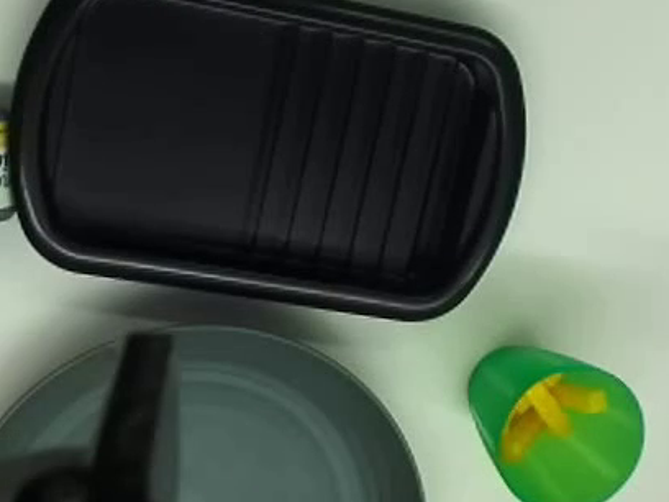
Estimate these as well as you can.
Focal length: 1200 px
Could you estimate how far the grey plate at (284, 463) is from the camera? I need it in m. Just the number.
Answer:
0.656
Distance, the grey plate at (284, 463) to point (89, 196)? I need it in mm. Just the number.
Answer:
181
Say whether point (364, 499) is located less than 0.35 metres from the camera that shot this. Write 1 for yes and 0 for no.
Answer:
0
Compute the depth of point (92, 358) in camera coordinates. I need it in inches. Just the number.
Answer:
23.7
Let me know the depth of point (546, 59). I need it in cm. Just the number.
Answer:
64.3
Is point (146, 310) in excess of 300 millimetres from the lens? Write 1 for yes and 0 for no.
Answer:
1
